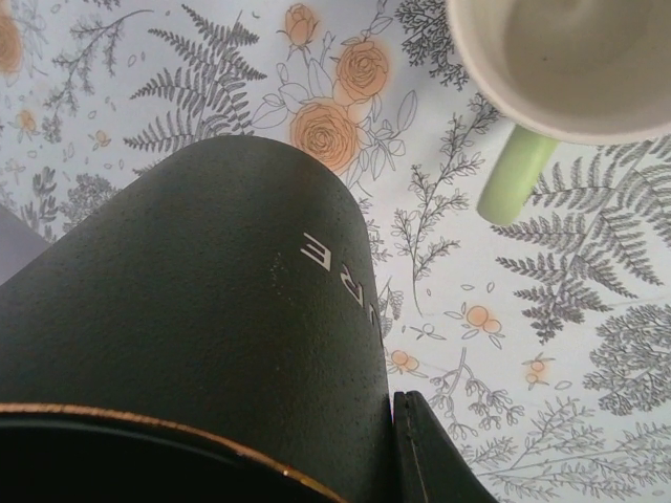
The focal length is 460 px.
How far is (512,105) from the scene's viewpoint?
4.56 inches

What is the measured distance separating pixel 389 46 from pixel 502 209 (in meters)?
0.118

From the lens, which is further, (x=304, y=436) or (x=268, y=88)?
(x=268, y=88)

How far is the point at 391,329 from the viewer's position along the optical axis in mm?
274

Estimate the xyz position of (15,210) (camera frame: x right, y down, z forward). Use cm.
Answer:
(-25.0, -3.3, 36.8)

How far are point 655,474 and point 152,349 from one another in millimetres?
296

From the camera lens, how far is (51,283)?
6.9 centimetres

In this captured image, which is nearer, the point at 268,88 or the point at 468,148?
the point at 468,148

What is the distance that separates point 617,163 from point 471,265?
0.084 m

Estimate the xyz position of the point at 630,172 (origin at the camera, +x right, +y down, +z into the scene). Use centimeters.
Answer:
(13.4, -3.6, 19.6)

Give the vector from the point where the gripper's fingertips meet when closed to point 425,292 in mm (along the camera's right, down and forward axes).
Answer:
(44, -11, 162)

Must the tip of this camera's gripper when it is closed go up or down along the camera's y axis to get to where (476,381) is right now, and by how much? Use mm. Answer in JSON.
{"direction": "down", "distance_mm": 43}

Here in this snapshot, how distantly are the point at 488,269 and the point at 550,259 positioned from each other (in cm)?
3.2

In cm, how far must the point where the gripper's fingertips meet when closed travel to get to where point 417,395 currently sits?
1.5

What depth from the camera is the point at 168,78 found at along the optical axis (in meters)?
0.271

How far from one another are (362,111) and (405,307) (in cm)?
11.3

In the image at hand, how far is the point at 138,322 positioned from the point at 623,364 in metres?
0.247

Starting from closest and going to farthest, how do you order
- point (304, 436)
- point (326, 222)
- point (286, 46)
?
point (304, 436), point (326, 222), point (286, 46)

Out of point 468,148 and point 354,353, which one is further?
point 468,148

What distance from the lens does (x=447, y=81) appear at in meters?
0.212

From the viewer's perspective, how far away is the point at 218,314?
0.222ft

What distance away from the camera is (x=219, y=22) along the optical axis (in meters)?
0.247

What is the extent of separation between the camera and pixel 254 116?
0.258 meters

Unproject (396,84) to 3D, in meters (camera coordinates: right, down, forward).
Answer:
(0.031, -0.083, 0.222)

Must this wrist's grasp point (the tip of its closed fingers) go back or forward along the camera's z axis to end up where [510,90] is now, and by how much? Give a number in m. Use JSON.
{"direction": "forward", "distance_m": 0.031}

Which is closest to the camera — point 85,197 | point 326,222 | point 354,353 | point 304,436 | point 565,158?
point 304,436

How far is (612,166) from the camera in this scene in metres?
0.198
